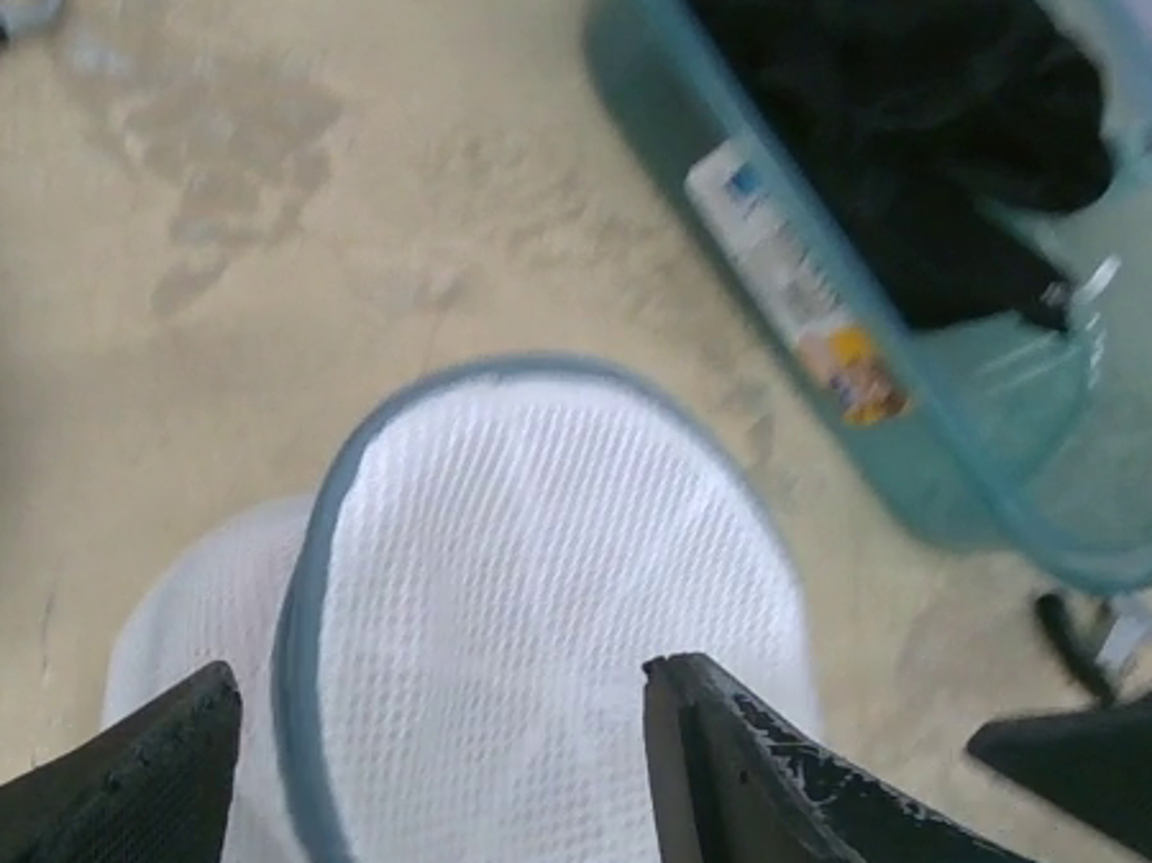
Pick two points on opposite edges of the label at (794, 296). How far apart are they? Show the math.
True span ≈ 12.4 cm
Edges: (701, 162), (880, 418)
Span in the image = √((880 - 701)² + (418 - 162)²) = 312 px
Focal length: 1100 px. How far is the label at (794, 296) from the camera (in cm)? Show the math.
Distance = focal length · true span / span in the image = 1100 · 12.4 / 312 = 43.7 cm
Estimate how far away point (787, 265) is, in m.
0.426
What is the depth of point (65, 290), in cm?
36.1
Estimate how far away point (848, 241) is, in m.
0.427
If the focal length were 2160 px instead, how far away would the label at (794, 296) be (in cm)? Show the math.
Distance = focal length · true span / span in the image = 2160 · 12.4 / 312 = 85.8 cm
